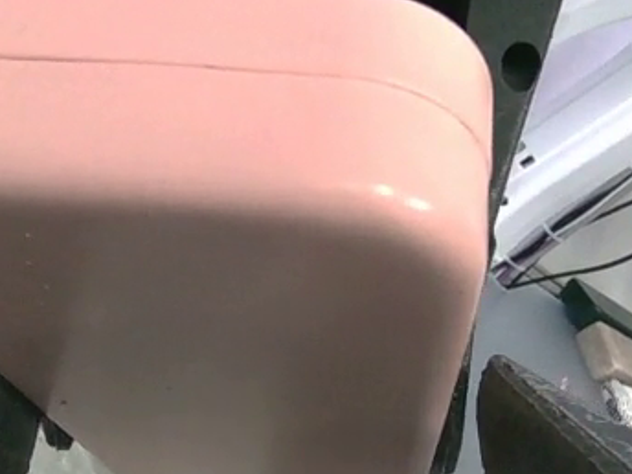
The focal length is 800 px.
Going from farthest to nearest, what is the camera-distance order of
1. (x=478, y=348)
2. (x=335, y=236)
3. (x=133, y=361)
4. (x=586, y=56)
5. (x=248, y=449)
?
(x=478, y=348) → (x=586, y=56) → (x=248, y=449) → (x=133, y=361) → (x=335, y=236)

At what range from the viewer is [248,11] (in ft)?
0.265

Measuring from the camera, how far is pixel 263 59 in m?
0.078

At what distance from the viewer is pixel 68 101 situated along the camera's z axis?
0.075 metres

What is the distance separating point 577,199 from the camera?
484 mm

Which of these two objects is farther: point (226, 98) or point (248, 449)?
point (248, 449)

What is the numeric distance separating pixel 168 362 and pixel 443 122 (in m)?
0.049

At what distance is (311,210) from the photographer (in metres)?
0.071

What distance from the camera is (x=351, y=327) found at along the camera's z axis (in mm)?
87

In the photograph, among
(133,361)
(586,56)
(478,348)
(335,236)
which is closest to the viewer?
(335,236)

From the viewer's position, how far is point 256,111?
75 mm

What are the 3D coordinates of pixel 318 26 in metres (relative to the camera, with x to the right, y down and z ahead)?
(0.000, -0.021, 0.080)

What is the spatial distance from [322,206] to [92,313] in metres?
0.037

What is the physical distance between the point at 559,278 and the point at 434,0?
0.839 metres

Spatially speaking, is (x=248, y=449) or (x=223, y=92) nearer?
(x=223, y=92)

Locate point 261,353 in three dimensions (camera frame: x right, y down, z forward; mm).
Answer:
(-7, 14, 96)

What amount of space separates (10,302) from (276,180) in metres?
0.041

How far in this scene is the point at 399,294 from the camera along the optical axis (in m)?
0.079

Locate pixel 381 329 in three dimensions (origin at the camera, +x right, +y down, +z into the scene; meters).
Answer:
(0.007, 0.010, 0.086)

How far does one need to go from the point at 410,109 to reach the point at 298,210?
15 mm

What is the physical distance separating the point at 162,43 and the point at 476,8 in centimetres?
9.5

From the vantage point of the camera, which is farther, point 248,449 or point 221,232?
point 248,449

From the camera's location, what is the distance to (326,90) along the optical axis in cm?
7.6
